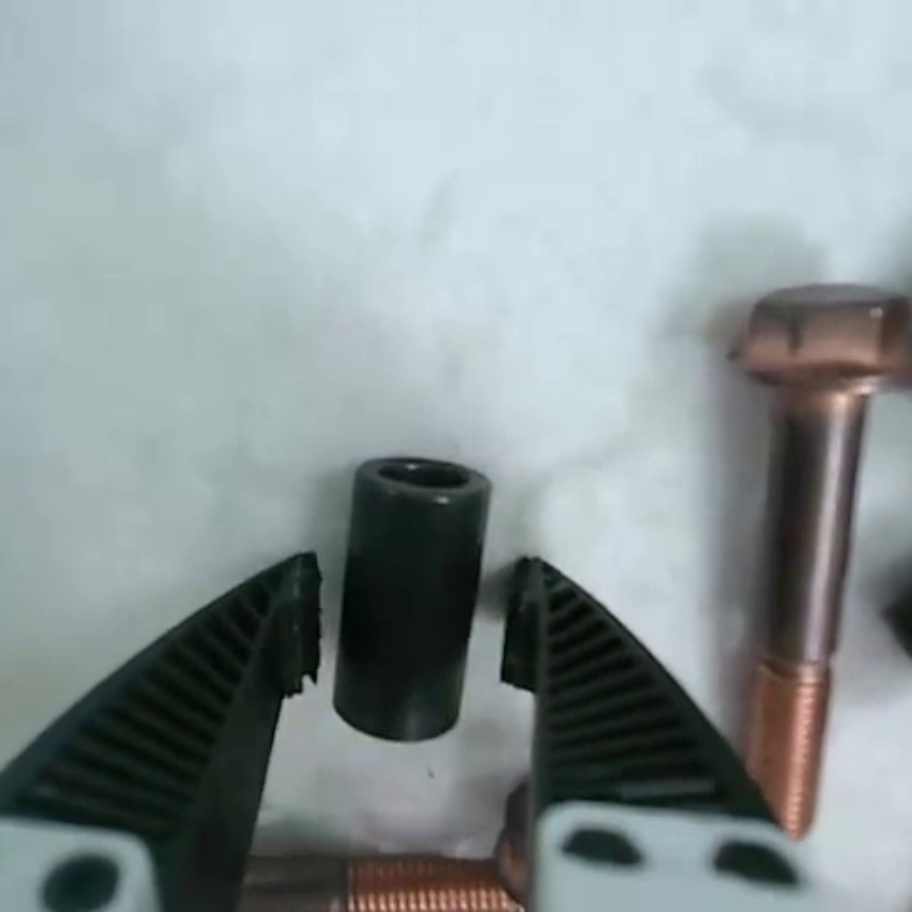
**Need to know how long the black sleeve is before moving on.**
4.3 cm

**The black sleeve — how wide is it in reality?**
2.0 cm

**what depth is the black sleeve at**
12.4 cm

